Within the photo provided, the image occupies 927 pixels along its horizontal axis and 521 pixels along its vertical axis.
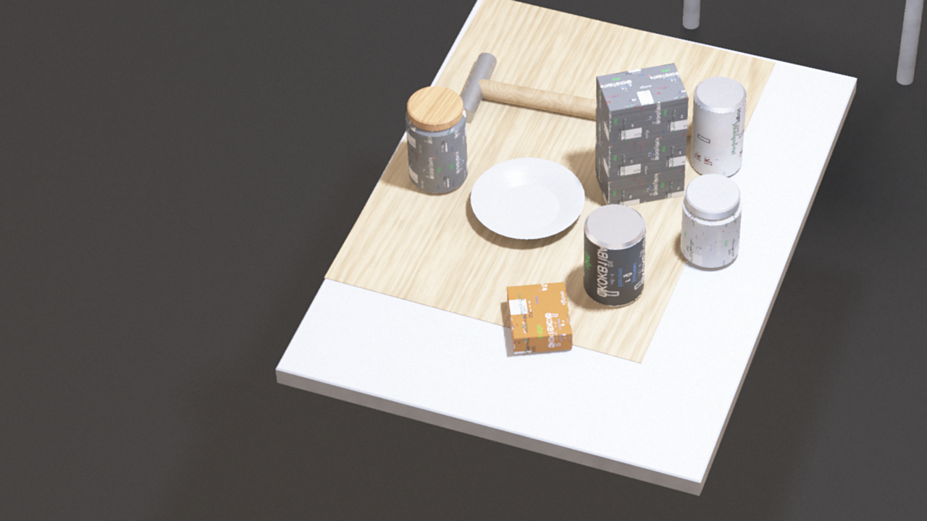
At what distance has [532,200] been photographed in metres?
3.273

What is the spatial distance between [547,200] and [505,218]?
0.202 feet

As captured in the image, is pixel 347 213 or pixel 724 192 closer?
pixel 724 192

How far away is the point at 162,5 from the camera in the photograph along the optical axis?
178.11 inches

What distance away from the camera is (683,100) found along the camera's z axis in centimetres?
315.3

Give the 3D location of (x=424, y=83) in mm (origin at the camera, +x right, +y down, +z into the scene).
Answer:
(-67, -299, 4368)

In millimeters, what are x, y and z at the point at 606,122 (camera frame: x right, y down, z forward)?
(175, -169, 3170)

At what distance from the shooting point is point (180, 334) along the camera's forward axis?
3997 millimetres

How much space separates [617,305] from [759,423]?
0.766 metres

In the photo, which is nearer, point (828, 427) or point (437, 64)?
point (828, 427)

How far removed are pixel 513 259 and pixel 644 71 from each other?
0.282 meters

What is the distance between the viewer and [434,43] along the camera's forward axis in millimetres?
4437

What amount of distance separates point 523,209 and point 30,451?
3.247ft

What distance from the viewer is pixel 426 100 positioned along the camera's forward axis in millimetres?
3227

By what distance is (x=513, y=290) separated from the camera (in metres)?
3.135

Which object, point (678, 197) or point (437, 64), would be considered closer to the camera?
point (678, 197)

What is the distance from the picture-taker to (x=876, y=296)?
400.9 centimetres
